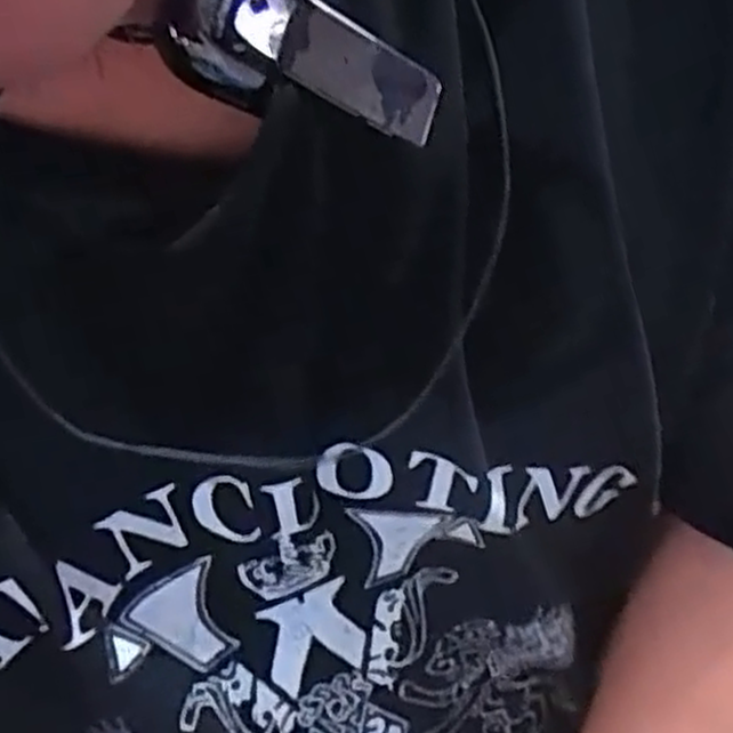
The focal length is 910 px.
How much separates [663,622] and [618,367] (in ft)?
0.517

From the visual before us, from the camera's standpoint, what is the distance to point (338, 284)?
0.205m

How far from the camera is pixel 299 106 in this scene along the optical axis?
176 mm

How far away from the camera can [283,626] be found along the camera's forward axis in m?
0.274

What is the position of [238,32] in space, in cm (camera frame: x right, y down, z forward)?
(-2.4, -6.2, 16.9)

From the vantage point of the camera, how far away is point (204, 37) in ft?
0.561

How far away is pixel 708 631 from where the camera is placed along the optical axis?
13.13 inches

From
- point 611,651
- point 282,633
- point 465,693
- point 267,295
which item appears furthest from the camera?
point 611,651

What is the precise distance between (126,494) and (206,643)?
58 millimetres

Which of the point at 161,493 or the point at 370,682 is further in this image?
the point at 370,682

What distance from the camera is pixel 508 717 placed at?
0.334 m

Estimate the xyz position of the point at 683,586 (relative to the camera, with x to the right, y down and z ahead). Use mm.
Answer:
(122, 85, 346)

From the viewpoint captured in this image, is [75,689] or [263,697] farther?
[263,697]

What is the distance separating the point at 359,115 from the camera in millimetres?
180

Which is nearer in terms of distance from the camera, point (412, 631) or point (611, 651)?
point (412, 631)

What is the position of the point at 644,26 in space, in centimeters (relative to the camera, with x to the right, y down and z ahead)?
(6.4, -7.8, 20.8)

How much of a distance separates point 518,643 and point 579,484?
0.276ft

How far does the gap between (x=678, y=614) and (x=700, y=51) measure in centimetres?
22.2

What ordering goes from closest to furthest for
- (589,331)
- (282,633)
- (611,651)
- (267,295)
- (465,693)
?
(267,295), (589,331), (282,633), (465,693), (611,651)

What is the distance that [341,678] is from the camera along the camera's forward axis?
0.968ft

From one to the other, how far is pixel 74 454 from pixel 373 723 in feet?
0.493

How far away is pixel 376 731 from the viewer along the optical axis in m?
0.306

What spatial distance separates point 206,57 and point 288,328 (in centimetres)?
6.2
